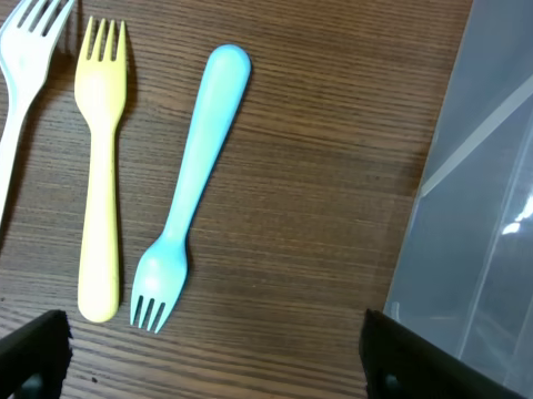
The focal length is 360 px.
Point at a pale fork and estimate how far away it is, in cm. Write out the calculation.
Pixel: (101, 81)
Opposite edges: (100, 23), (100, 321)
Size in the image = 321 - 23 = 298 px
True size ≈ 15.7 cm
Distance from the camera = focal length × true size / size in the image = 360 × 15.7 / 298 = 19.0 cm
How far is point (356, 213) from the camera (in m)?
0.192
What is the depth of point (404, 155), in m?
0.188
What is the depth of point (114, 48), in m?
0.187
